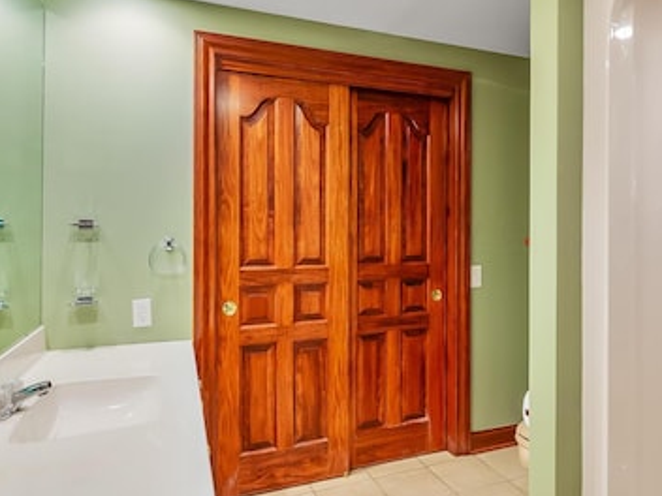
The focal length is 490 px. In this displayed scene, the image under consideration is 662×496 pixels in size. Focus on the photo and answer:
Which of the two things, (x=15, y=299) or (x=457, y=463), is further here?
(x=457, y=463)

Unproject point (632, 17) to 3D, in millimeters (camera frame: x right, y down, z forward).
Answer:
(880, -671, 1285)

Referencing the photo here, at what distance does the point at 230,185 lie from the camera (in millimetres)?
2440

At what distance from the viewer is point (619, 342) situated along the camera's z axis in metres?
1.33

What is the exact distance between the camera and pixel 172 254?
2334 millimetres

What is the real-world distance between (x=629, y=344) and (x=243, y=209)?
1.79 m

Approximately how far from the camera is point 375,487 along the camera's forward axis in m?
2.50

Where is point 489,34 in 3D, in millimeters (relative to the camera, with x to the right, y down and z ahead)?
(862, -1146, 2484)

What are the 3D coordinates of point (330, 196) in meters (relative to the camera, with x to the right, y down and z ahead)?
(0.02, -0.27, 2.56)

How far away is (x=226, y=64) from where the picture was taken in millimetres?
2411

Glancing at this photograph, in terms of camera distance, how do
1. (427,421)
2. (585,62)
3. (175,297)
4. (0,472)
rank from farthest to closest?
1. (427,421)
2. (175,297)
3. (585,62)
4. (0,472)

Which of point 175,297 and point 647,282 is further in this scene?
point 175,297

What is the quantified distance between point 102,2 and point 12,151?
805 millimetres

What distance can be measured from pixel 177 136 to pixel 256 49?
560 millimetres

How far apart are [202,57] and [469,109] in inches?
56.2

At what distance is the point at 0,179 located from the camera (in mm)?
1815

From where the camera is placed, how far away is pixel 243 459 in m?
2.51

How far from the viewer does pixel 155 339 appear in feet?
7.57

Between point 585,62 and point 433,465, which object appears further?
point 433,465

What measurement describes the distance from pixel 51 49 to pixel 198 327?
1316mm

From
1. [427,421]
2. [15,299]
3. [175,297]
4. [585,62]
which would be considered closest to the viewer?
[585,62]

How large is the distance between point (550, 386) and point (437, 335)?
1338mm

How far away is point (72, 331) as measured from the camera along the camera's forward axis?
2232 mm
